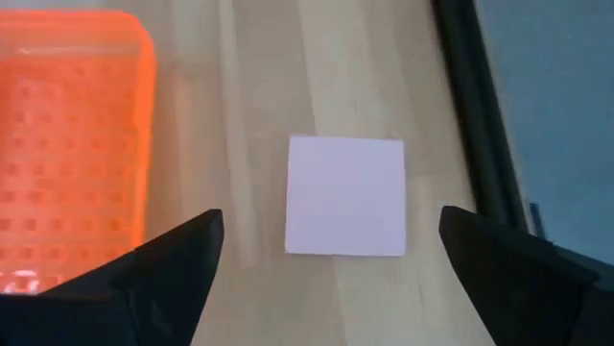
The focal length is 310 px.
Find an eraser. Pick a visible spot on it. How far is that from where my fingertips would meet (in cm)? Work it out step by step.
Where the fingertips would meet: pixel (335, 226), depth ≈ 10.9 cm
Eraser: pixel (346, 195), depth ≈ 20.6 cm
Forward = object depth − fingertip depth = 20.6 − 10.9 = 9.7 cm
Right of the fingertips ≈ 1.7 cm
Down from the fingertips ≈ -0.4 cm
Distance = √(forward² + right² + down²) = √(9.7² + 1.7² + (-0.4)²) = 9.9 cm
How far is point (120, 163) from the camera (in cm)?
20.4
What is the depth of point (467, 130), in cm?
21.3
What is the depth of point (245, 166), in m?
0.21
